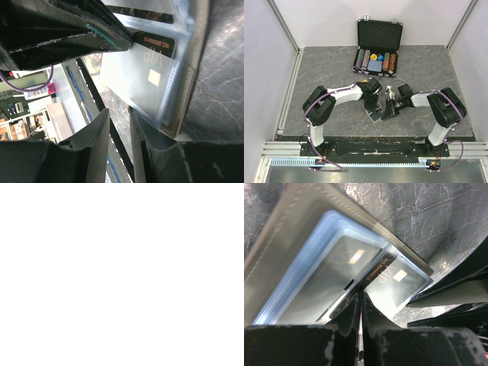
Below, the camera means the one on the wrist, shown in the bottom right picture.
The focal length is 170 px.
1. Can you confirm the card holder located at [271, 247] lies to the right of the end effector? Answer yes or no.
no
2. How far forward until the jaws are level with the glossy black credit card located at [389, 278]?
1.2 cm
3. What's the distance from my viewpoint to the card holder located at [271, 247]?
10.3 cm
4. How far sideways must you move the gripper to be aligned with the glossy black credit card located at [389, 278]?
right 2.6 cm
